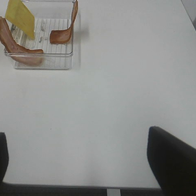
Input: Along the hand's own axes, what displacement gets it to the yellow cheese slice seen at (20, 17) (mm)? A rough figure will do.
Output: 112 to the left; 60 up; 382 forward
